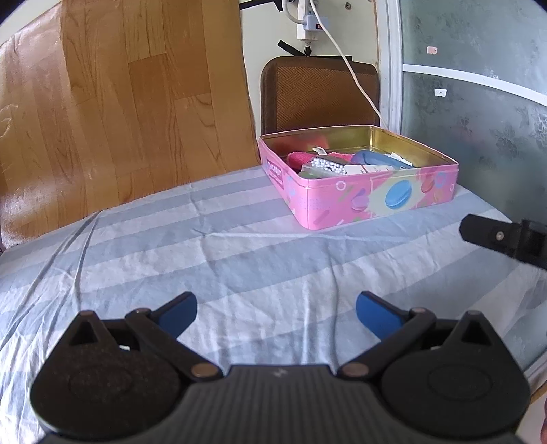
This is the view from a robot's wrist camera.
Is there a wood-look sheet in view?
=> Yes
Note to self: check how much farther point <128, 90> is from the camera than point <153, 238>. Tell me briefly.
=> Behind point <153, 238>, at a greater camera distance, sits point <128, 90>, by 7.1 cm.
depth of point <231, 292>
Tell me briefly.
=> The camera is separated from point <231, 292> by 25.1 cm.
